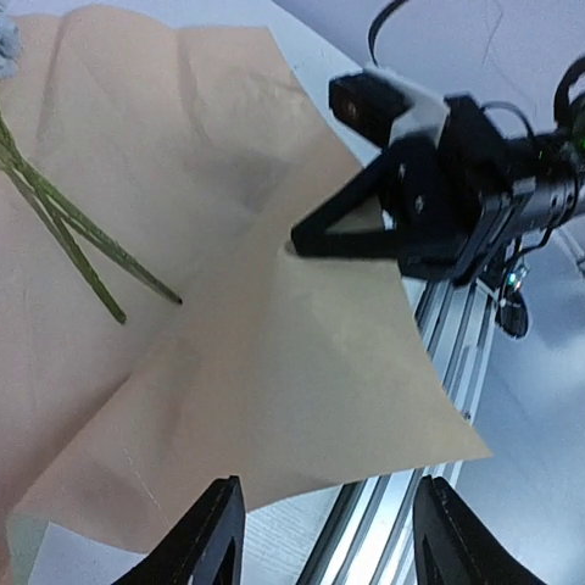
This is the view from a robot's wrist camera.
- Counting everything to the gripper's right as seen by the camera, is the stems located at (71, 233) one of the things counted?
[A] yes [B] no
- [B] no
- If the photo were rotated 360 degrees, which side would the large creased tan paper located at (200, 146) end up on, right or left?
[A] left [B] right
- [A] left
